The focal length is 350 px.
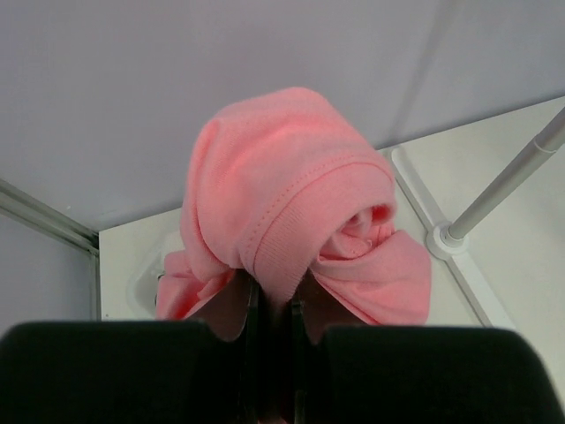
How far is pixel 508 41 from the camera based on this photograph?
0.482 m

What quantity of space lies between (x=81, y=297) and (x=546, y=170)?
32.93 inches

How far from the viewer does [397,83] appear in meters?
0.499

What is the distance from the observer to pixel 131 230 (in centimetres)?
63.3

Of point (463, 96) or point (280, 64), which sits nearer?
point (280, 64)

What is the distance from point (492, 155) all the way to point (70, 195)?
71.0cm

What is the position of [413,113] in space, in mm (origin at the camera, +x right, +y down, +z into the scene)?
(219, -171, 578)

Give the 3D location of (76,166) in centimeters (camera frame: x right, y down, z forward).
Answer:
(-28.9, -6.8, 47.5)

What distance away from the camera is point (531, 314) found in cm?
49.6

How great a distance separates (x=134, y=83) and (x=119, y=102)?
3.3cm

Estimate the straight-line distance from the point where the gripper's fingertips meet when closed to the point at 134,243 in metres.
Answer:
0.544

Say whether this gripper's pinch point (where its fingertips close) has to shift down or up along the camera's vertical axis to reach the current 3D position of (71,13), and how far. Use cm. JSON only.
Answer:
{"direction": "up", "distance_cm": 19.9}

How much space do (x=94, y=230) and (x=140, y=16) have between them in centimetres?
44.1

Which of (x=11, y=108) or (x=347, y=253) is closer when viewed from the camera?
(x=347, y=253)

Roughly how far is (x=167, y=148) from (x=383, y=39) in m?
0.323

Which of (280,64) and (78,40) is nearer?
(78,40)

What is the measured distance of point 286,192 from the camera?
4.09 inches

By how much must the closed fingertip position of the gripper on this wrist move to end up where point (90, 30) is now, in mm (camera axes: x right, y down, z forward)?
(-180, -193, 170)

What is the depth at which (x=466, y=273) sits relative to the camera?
1.676 ft

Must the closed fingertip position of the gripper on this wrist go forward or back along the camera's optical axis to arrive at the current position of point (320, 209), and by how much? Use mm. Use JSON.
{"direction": "back", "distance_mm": 47}

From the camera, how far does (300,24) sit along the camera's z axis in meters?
0.373

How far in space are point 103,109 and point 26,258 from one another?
0.881 feet

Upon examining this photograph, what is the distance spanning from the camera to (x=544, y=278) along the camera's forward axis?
0.515 meters

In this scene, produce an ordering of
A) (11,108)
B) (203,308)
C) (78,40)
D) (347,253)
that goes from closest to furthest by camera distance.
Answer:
(203,308) < (347,253) < (78,40) < (11,108)

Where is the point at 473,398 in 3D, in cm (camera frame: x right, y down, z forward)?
(1.7, 1.6, 3.0)

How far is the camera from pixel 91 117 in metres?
0.408

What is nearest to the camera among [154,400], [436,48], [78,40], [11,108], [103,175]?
[154,400]
